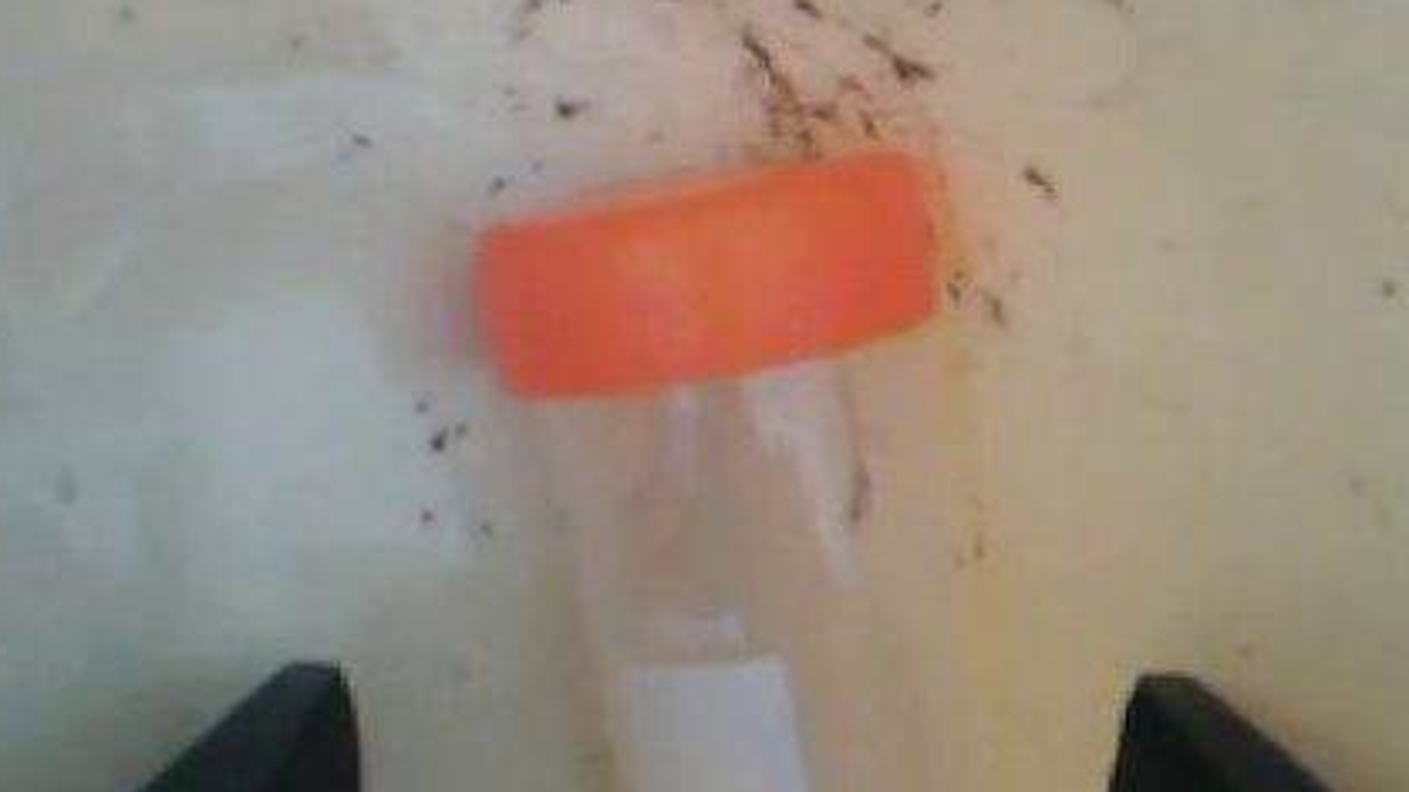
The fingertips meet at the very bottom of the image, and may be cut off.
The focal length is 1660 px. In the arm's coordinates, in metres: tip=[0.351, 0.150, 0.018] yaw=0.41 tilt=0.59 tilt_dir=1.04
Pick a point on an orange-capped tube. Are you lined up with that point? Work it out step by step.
Orange-capped tube: pixel (712, 621)
Going straight down, the gripper lands at: (634, 729)
Offset right in the picture ≈ 0.006 m
Offset up in the picture ≈ 0.009 m
Picture right, in the arm's axes = (cos(yaw), sin(yaw)) = (cos(0.41), sin(0.41)) = (0.917, 0.399)
Picture up, in the arm's axes = (-sin(yaw), cos(yaw)) = (-0.399, 0.917)
Move = offset right × picture right + offset up × picture up = 0.006 × (0.917, 0.399) + 0.009 × (-0.399, 0.917) = (0.002, 0.011) m
Goal = tip + move = (0.351, 0.150) + (0.002, 0.011) = (0.353, 0.161) m
Distance to move = √(0.002² + 0.011²) = 0.011 m
Lined up (within 0.02 m)? 0.011 < 0.02, so yes
